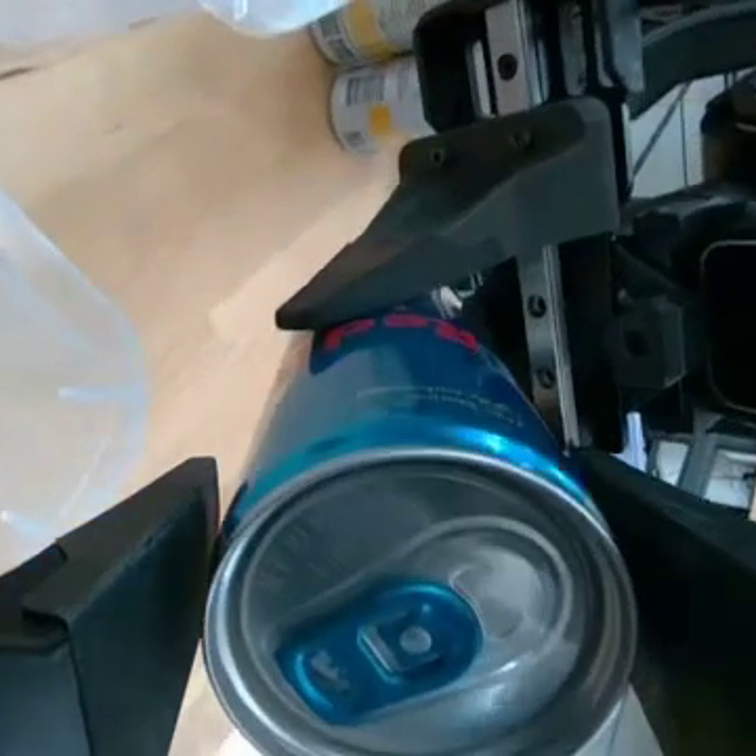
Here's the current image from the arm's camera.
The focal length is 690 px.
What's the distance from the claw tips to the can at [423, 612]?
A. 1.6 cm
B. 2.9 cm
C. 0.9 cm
B

